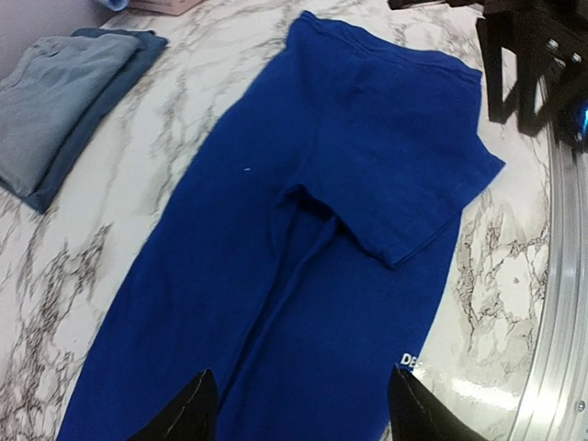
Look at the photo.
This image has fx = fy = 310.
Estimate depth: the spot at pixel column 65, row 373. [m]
The depth is 0.193 m.
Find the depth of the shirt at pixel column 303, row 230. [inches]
Approximately 8.9 in.
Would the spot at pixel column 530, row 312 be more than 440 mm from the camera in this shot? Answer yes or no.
No
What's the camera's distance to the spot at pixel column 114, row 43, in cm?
Its depth is about 28.2 cm.
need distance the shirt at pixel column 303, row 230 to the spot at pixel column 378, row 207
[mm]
Roughly 61 mm.
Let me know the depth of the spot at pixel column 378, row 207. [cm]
About 23.3 cm.
